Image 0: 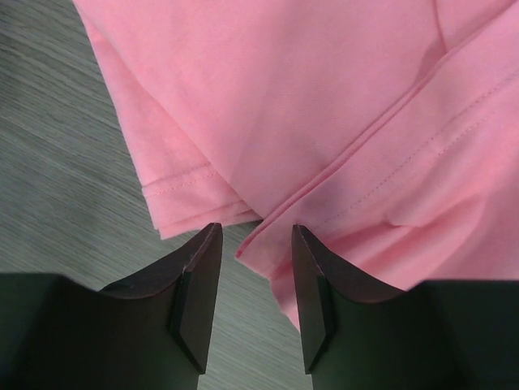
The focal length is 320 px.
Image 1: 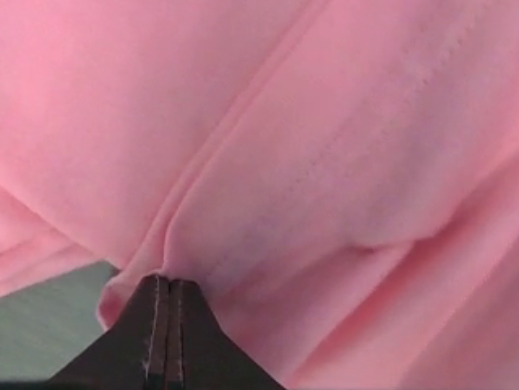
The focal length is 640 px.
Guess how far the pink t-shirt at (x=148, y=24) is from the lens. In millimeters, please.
About 138 millimeters
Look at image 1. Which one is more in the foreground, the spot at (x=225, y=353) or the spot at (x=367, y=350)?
The spot at (x=225, y=353)
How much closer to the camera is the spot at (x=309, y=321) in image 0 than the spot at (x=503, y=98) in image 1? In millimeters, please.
37 millimeters
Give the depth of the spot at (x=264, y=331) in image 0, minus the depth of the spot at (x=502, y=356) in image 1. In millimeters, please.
34 millimeters
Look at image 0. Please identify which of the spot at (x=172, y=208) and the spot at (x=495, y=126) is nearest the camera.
The spot at (x=495, y=126)
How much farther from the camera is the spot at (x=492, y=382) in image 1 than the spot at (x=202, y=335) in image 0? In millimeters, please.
42 millimeters
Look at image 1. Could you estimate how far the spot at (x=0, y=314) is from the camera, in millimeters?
About 158 millimeters
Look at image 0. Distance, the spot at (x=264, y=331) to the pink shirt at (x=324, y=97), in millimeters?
About 131 millimeters
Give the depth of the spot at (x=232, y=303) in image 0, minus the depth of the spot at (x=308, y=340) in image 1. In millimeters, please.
35 millimeters
